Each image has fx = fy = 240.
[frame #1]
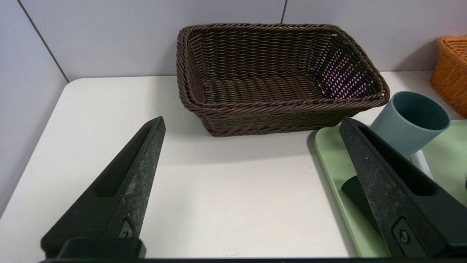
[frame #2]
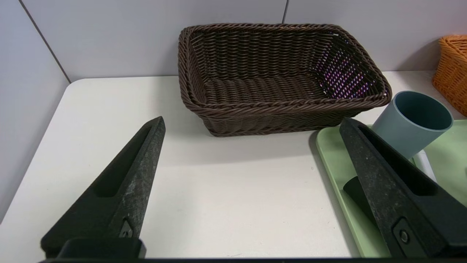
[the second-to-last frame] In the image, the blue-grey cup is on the right.
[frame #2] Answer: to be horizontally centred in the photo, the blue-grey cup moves left.
